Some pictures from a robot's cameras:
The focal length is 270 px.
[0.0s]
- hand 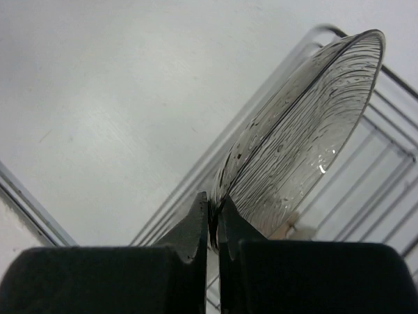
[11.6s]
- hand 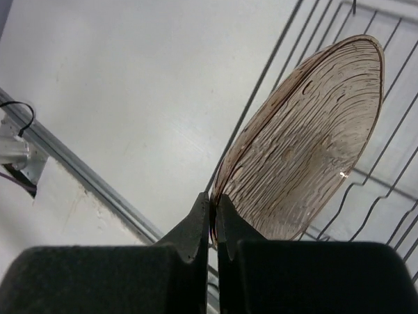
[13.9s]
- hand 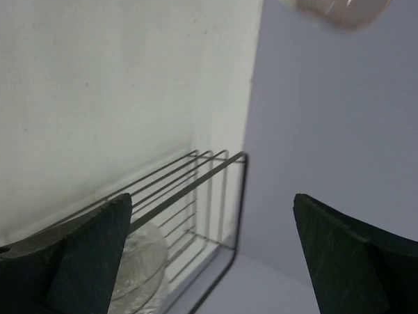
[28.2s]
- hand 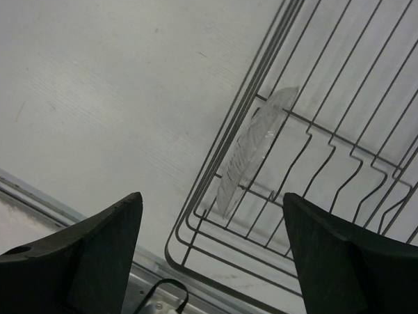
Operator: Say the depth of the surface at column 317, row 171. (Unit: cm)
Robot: 35.2 cm from the camera.
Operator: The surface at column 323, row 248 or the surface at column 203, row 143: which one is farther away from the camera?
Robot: The farther one is the surface at column 203, row 143.
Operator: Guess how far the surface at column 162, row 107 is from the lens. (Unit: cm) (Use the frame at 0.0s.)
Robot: Close to 44.4 cm.
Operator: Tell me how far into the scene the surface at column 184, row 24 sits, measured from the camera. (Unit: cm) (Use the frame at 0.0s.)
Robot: I'd say 44.1 cm.
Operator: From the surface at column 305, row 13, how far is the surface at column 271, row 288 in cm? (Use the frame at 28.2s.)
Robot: Close to 36.7 cm.
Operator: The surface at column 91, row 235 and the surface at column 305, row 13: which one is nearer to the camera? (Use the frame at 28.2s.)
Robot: Closer: the surface at column 91, row 235
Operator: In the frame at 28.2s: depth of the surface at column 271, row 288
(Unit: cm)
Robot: 39.3 cm or so.
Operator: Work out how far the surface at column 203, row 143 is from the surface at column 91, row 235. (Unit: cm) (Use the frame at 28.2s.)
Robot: Roughly 27.1 cm in a straight line.
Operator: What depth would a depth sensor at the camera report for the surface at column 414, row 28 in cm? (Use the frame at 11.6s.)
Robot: The depth is 33.4 cm.
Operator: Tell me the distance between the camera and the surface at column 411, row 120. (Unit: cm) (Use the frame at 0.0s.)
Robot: It's 40.2 cm away.
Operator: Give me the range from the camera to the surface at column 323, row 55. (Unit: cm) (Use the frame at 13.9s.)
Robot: 54.5 cm or so.
